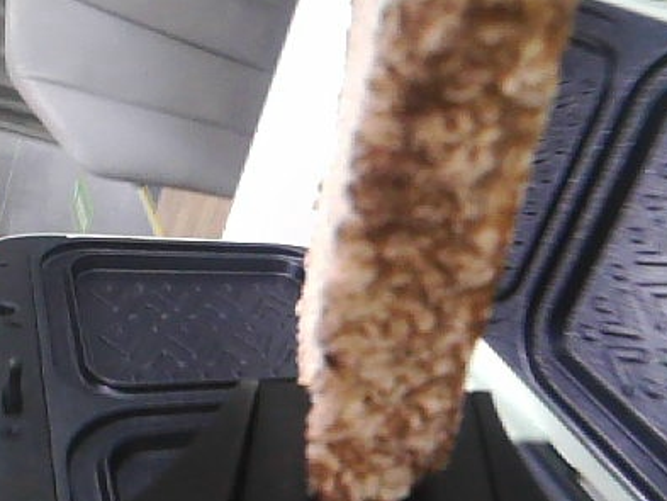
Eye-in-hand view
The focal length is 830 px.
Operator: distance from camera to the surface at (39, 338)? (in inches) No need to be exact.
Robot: 12 inches.
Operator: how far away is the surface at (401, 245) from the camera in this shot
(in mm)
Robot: 73 millimeters.
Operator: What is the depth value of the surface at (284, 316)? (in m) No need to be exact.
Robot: 0.37 meters.
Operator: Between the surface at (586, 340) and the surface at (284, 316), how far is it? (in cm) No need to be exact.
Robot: 14 centimeters.
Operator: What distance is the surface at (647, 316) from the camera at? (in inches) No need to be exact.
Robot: 11 inches.
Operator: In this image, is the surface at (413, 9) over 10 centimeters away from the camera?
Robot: No.
